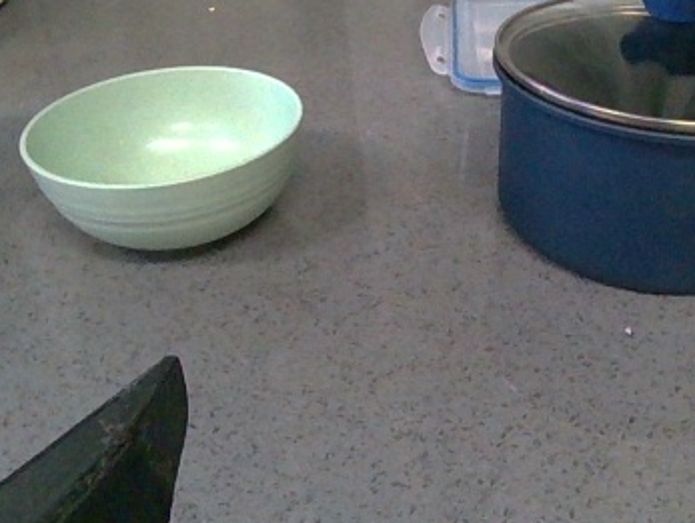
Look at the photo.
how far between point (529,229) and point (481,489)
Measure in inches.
It's about 5.9 inches.
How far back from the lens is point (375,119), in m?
About 0.523 meters.
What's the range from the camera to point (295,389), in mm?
I'd say 326 millimeters.
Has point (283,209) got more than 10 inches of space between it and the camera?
yes
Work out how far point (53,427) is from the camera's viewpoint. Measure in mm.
Around 320 millimeters.
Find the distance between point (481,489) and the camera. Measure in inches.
It's roughly 11.0 inches from the lens.
